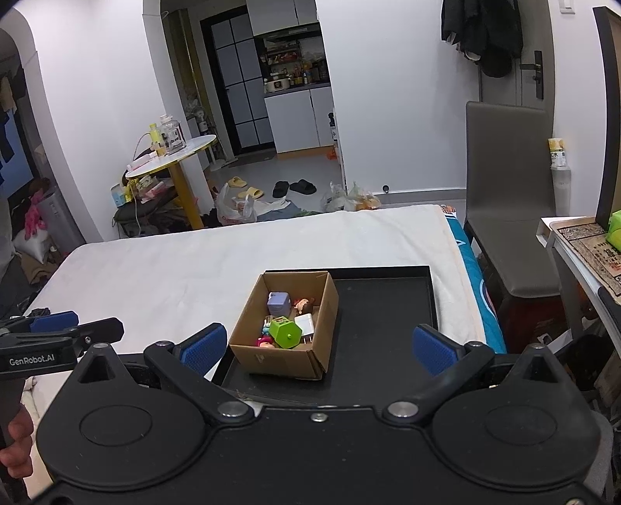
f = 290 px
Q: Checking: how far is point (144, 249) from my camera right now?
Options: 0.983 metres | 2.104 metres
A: 0.983 metres
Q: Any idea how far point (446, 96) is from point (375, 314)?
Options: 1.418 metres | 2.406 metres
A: 1.418 metres
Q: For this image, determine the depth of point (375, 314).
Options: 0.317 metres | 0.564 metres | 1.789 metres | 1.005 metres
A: 0.564 metres
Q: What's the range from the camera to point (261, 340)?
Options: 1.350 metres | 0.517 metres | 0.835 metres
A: 0.517 metres
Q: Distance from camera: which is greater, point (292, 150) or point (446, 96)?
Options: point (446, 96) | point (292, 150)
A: point (292, 150)
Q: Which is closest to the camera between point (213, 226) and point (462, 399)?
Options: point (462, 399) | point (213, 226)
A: point (462, 399)
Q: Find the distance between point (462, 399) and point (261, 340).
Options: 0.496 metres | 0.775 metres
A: 0.496 metres
